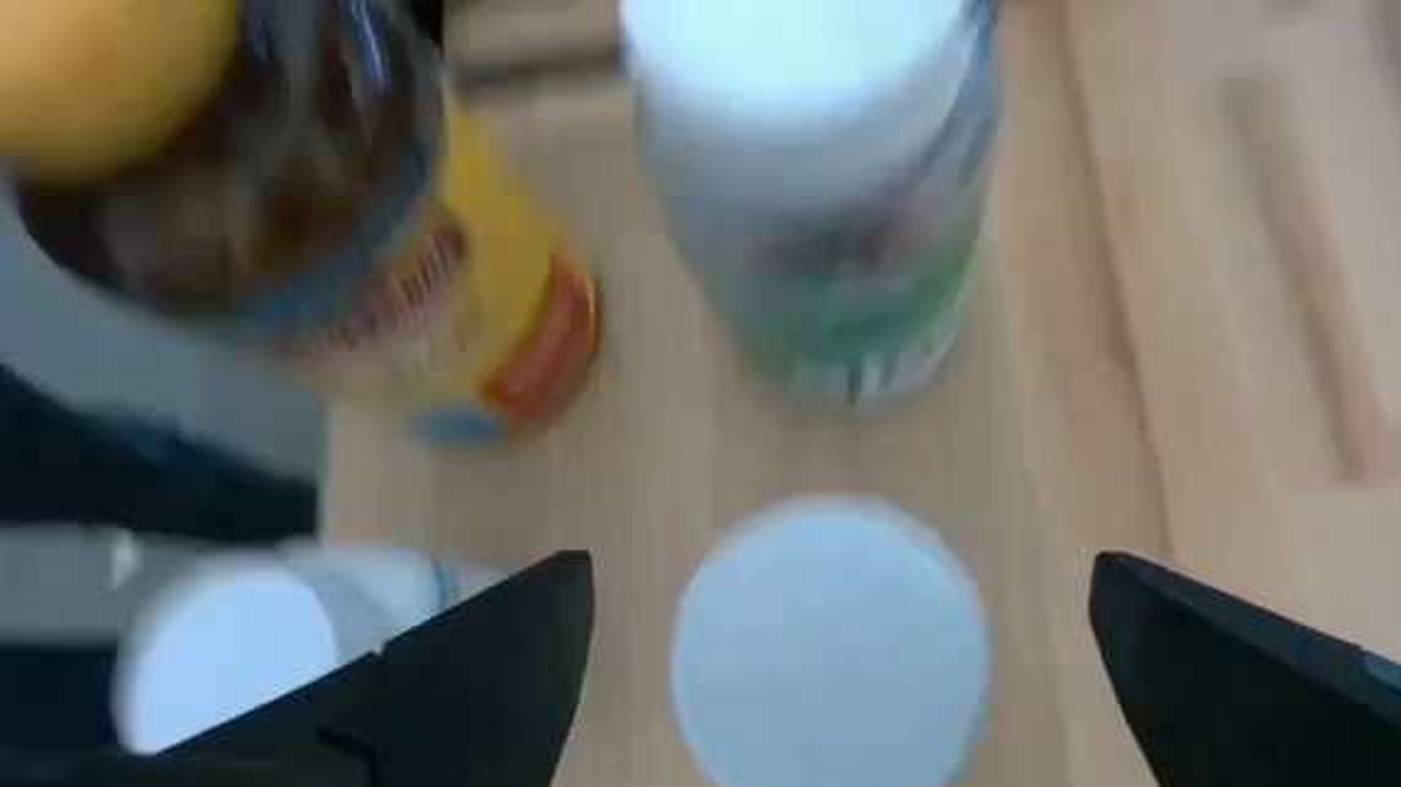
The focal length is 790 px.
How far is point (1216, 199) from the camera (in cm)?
36.1
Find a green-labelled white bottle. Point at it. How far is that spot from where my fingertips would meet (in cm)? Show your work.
Where the fingertips would meet: pixel (855, 581), depth ~ 10.9 cm
Green-labelled white bottle: pixel (820, 199), depth ~ 11.6 cm
Ahead = object depth - fingertip depth = 11.6 - 10.9 = 0.7 cm
Right of the fingertips ~ -0.4 cm
Down from the fingertips ~ -5.5 cm
Distance = sqrt(ahead**2 + right**2 + down**2) = sqrt(0.7**2 + (-0.4)**2 + (-5.5)**2) = 5.6 cm
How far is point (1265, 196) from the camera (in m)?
0.358
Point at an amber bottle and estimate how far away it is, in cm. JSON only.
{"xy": [292, 221], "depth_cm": 12.7}
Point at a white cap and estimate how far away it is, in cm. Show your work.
Location: (832, 661)
Opposite edges: (668, 667), (989, 667)
Size in pixels = 989 - 668 = 321 px
Real size ~ 4.1 cm
Distance = focal length * real size / size in pixels = 790 * 4.1 / 321 = 10.1 cm
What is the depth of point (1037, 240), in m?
0.368
